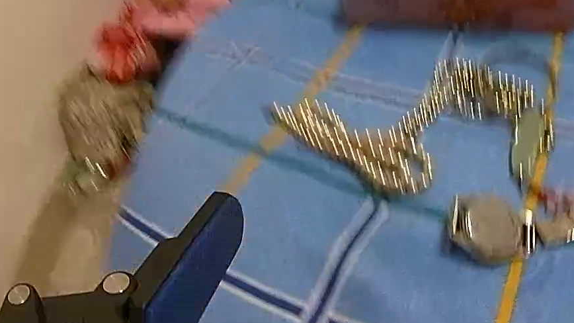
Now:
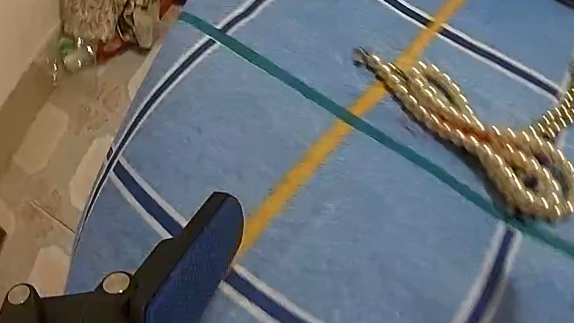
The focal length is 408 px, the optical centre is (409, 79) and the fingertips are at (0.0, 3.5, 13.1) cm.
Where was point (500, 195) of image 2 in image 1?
[369, 184]
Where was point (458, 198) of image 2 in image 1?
[338, 192]
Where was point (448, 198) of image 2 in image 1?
[331, 193]
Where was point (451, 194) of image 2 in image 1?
[332, 190]
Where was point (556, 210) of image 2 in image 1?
[412, 187]
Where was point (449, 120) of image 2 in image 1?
[330, 140]
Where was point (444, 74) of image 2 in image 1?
[330, 108]
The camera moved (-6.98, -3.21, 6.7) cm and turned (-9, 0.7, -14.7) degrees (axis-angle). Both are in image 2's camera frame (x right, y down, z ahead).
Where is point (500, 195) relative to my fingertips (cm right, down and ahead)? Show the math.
In image 1: (369, 184)
Lens distortion: small
Corrected for the turn = (369, 184) rotated by (9, -0.7, 14.7) degrees = (348, 105)
Shift in x = 348 - 500 = -152 px
Pixels from centre = 348 - 409 = -61 px
Depth = (focal length * move right - pixels from centre * move ahead) / shift = (408 * (-6.98) - (-61) * 6.7) / (-152) = (-2847.84 - (-408.7)) / (-152) = -2439.14 / (-152) = 16.0 cm
Right of the camera ≈ 3.7 cm
Down from the camera ≈ 4.8 cm
From the fingertips = (right, down, depth) - fingertips = (3.7, 4.8, 16.0) - (0.0, 3.5, 13.1) = (3.7, 1.3, 2.9) cm
Between the fingers? no
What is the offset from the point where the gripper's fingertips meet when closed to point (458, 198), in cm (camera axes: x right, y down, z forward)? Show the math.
In image 1: (338, 192)
Lens distortion: small
Corrected for the turn = (338, 192) rotated by (9, -0.7, 14.7) degrees = (317, 105)
Shift in x = 317 - 458 = -141 px
Pixels from centre = 317 - 409 = -92 px
Depth = (focal length * move right - pixels from centre * move ahead) / shift = (408 * (-6.98) - (-92) * 6.7) / (-141) = (-2847.84 - (-616.4)) / (-141) = -2231.44 / (-141) = 15.8 cm
Right of the camera ≈ 2.0 cm
Down from the camera ≈ 4.8 cm
From the fingertips = (right, down, depth) - fingertips = (2.0, 4.8, 15.8) - (0.0, 3.5, 13.1) = (2.0, 1.3, 2.7) cm
Between the fingers? no
